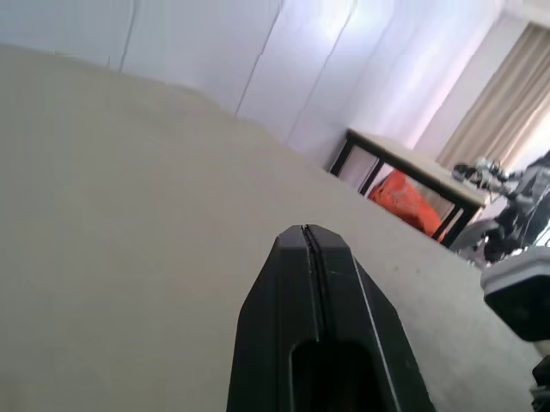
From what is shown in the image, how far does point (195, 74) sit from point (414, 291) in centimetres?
67.7

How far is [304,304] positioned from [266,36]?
948 millimetres

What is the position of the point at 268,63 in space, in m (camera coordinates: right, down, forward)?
(-0.020, -0.402, 0.943)

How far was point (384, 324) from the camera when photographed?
64 millimetres

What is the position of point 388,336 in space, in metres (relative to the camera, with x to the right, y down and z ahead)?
(0.021, 0.024, 0.063)

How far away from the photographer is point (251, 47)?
872 mm

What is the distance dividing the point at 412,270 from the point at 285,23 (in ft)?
2.465

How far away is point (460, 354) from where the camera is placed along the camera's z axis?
31.1 cm

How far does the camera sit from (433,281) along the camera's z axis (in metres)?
0.458

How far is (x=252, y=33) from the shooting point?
2.786ft

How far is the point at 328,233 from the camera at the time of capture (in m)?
0.090

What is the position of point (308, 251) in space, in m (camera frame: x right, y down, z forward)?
(0.008, 0.010, 0.078)

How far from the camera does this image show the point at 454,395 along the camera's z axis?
0.829 ft

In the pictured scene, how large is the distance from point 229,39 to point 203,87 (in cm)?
13.1

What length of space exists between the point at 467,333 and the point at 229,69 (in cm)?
77.0

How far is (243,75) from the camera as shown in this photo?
35.62 inches

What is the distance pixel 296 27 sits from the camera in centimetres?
94.0
